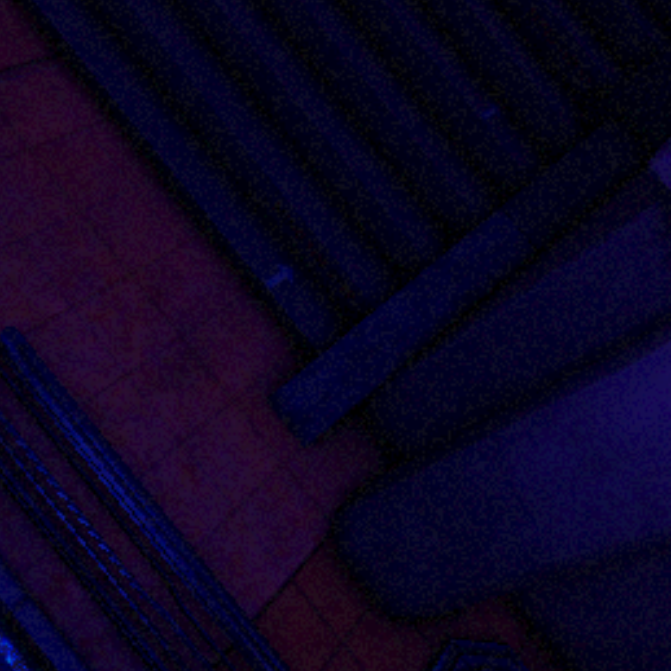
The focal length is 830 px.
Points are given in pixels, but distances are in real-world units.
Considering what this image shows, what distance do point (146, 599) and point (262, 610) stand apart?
1349mm

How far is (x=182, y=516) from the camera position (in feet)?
20.5

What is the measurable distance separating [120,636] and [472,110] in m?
6.02

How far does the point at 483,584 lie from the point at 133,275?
149 inches

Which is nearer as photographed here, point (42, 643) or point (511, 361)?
point (42, 643)

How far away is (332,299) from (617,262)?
9.57 ft

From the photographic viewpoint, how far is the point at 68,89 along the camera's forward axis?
25.0 feet

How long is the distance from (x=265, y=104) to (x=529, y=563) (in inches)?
198

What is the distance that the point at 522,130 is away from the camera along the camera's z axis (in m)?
9.05

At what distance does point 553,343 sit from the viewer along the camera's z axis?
6.62 metres

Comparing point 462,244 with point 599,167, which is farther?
point 599,167

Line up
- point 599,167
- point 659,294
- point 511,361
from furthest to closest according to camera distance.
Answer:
point 599,167 > point 511,361 > point 659,294

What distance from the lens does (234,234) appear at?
7852mm

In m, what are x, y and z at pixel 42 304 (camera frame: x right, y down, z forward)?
(-2.35, -0.24, 6.36)

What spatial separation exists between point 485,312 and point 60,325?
11.3 ft

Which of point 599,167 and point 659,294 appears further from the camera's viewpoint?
point 599,167

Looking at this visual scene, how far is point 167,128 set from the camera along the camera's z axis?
798 cm

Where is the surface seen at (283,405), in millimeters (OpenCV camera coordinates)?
(-504, 636, 7348)

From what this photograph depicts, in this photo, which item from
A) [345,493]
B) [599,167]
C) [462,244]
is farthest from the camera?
[599,167]

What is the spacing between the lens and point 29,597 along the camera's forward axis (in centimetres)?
524

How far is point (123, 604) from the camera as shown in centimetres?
561

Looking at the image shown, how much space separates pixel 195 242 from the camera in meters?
7.70

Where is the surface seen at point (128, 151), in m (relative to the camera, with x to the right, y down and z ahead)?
(-2.00, -1.72, 7.72)
